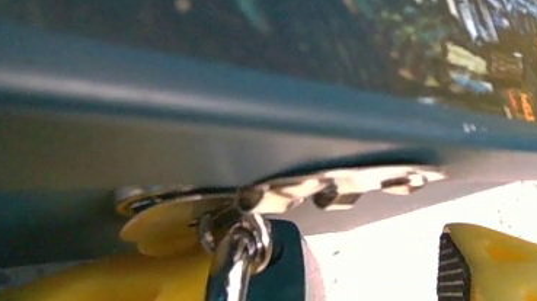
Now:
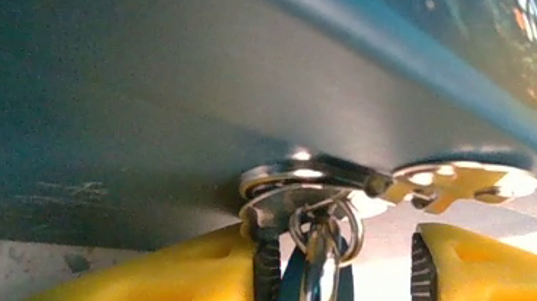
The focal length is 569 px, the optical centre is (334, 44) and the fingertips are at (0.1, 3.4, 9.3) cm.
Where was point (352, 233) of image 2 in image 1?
[259, 239]
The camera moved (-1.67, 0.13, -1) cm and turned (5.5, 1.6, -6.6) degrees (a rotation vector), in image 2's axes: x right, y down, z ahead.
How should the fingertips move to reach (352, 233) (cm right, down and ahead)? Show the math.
Same point in image 1: (259, 239)
Lens distortion: small
Corrected for the turn = (259, 239) rotated by (-5.5, -1.6, 6.6) degrees = (213, 292)
Shift in x = 213 - 352 = -139 px
Pixels from centre = 213 - 334 = -121 px
Depth = (focal length * move right - pixels from centre * move ahead) / shift = (569 * (-1.67) - (-121) * (-1)) / (-139) = (-950.23 - 121) / (-139) = -1071.23 / (-139) = 7.7 cm
Right of the camera = (x - centre x) * depth / focal length = (352 - 334) * 7.7 / 569 = 0.2 cm
Down from the camera = (y - centre y) * depth / focal length = (233 - 44) * 7.7 / 569 = 2.6 cm
Offset = (right, down, depth) - fingertips = (0.2, 2.6, 7.7) - (0.1, 3.4, 9.3) = (0.1, -0.8, -1.6) cm
Would the fingertips close on that exact spot? maybe
